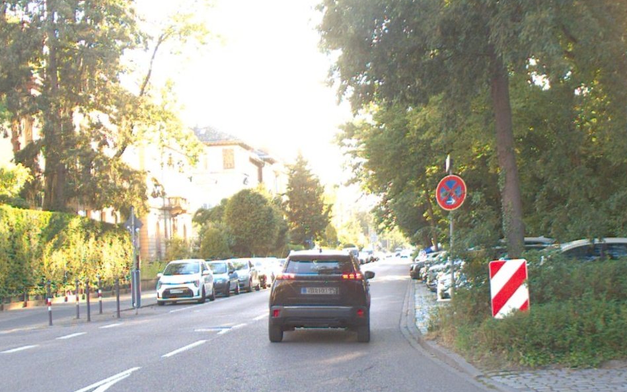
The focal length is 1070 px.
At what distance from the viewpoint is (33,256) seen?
37.8 meters

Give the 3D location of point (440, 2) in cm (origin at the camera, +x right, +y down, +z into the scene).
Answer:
(209, -302, 1762)

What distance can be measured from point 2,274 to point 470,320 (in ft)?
75.0

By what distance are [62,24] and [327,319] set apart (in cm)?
3010

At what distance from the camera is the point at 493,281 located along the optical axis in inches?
576

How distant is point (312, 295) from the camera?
57.5ft

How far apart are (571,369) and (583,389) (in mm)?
1593

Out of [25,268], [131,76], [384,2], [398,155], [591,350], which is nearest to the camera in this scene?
[591,350]

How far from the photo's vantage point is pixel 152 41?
4698 centimetres

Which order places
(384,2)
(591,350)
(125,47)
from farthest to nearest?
(125,47) → (384,2) → (591,350)

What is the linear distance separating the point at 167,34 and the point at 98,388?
1689 inches

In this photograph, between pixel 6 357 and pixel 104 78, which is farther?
pixel 104 78

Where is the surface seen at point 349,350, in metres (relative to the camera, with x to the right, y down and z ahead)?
(0.57, 2.36, 16.95)

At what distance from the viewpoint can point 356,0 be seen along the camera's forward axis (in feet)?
55.5

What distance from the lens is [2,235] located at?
116 feet

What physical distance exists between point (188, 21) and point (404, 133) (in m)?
13.6

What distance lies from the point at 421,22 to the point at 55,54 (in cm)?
3498

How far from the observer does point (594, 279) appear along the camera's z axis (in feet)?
47.8

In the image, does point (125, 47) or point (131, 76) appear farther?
point (131, 76)

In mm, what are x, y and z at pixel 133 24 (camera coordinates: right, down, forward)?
(-7712, -7007, 46690)

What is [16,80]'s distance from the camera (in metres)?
44.2

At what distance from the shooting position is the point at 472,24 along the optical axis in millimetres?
14245

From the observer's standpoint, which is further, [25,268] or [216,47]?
[216,47]
